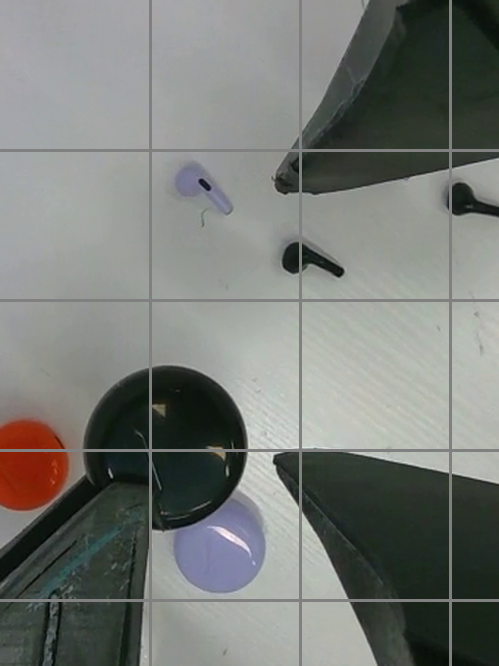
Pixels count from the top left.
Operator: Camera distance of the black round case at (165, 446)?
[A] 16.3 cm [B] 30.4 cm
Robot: A
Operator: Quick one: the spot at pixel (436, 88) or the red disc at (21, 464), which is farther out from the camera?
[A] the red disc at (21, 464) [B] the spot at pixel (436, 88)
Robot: A
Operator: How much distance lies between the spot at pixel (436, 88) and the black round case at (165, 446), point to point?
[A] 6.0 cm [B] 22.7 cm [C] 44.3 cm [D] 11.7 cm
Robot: D
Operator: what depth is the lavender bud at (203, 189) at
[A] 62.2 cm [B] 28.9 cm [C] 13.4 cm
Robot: B
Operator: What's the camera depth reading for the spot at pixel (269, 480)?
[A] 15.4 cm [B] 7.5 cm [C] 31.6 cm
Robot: C
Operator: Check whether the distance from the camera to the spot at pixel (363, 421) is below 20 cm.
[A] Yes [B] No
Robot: B
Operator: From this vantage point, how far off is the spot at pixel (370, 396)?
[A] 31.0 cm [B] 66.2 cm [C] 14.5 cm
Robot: A
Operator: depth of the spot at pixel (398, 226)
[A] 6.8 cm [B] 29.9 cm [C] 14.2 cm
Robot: B
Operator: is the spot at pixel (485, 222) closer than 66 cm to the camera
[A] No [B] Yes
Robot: B
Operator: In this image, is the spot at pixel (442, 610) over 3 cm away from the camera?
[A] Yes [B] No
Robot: A
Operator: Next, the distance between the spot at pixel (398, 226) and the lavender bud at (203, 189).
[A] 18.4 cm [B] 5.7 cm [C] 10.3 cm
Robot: C
